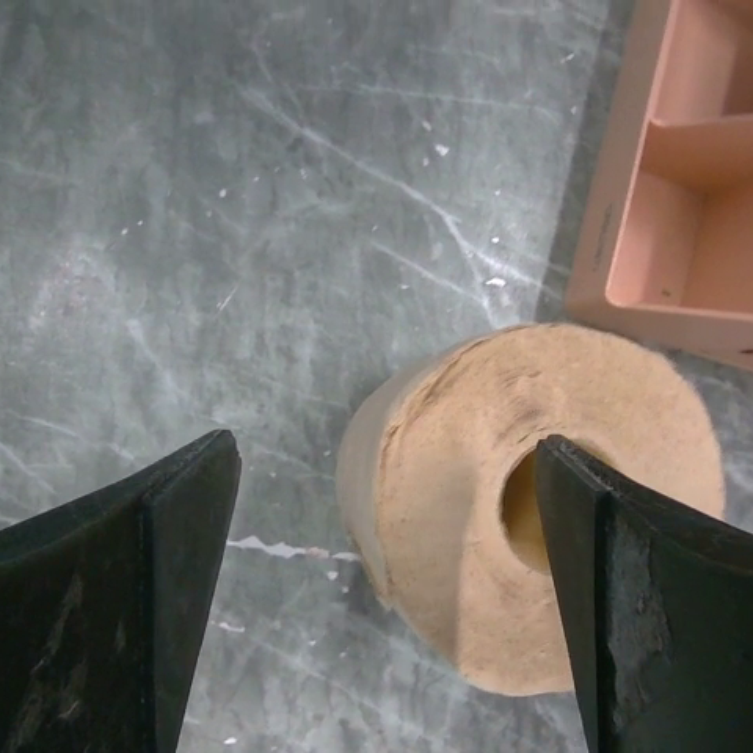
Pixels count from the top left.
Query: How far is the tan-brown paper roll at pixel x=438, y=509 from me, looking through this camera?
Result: 17.4 cm
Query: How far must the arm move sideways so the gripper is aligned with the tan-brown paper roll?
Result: 1.1 cm right
